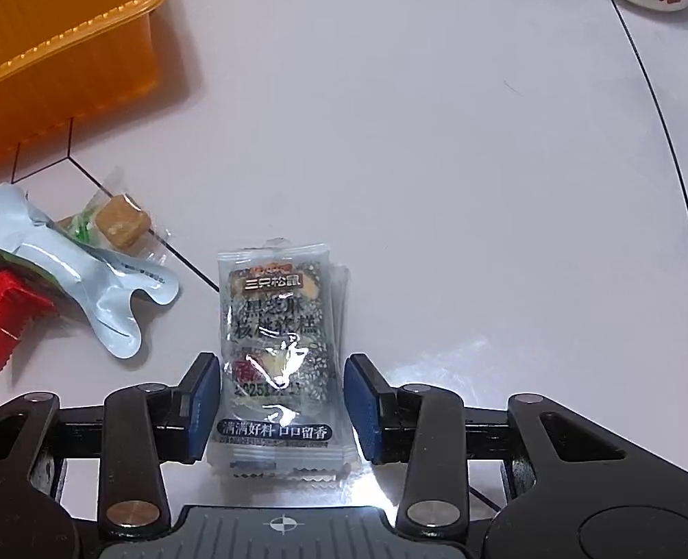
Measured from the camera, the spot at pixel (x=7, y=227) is 0.200 m away.
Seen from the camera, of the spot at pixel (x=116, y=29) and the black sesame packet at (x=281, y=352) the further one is the spot at pixel (x=116, y=29).
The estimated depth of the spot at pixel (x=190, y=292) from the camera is 0.215 m.
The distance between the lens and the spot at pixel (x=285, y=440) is 0.135 m.
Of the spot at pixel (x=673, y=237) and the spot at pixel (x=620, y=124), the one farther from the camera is the spot at pixel (x=620, y=124).
